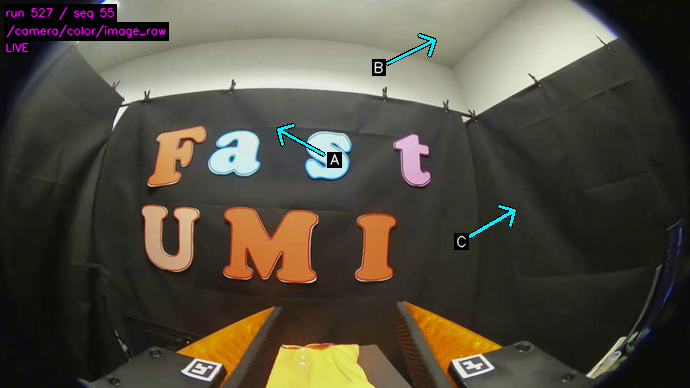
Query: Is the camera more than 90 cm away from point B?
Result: Yes.
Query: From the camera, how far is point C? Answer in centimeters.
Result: 95.5
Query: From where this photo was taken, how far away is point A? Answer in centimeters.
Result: 112.2
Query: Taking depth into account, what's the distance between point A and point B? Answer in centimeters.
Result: 216.3
